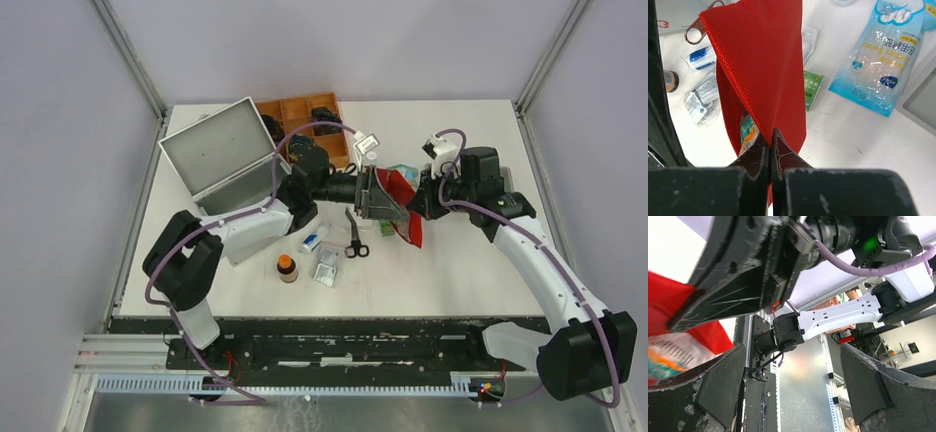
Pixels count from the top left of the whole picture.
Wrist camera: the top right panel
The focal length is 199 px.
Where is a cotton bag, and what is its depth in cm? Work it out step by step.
Pixel: (885, 47)
Edges: (862, 33), (915, 61)
Span in the image = sqrt((915 - 862)^2 + (61 - 33)^2) = 60 px
True span: about 8.1 cm
Distance from the camera = focal length * true span / span in the image = 199 * 8.1 / 60 = 26.9 cm
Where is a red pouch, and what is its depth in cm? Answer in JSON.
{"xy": [758, 63], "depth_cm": 9.8}
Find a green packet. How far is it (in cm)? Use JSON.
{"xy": [813, 89], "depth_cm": 29.8}
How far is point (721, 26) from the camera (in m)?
0.082
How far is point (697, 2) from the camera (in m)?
0.293
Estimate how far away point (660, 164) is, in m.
0.409
